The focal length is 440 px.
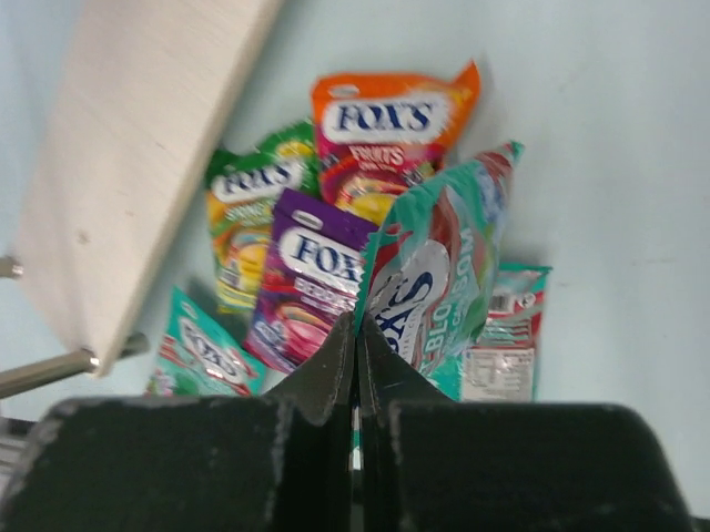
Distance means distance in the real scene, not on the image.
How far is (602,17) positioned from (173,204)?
35.2cm

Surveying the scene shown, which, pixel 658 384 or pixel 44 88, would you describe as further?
pixel 44 88

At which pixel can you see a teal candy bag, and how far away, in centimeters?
(443,266), 17.5 centimeters

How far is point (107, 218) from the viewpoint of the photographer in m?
0.42

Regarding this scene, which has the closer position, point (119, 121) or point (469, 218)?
point (469, 218)

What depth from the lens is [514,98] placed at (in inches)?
12.06

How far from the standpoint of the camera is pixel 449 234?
179mm

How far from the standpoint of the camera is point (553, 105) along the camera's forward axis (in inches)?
11.67

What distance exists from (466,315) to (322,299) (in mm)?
159

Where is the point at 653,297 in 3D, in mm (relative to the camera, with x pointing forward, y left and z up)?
(285, -195, -19)

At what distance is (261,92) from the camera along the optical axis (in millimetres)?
397

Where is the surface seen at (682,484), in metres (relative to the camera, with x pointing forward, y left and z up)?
(0.292, -0.219, -0.147)

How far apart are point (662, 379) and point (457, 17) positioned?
29.3cm

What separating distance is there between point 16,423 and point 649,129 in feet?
2.95

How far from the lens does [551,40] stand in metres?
0.29

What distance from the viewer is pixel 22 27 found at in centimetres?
53.1

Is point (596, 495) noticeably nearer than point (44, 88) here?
Yes

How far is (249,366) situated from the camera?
1.335 feet
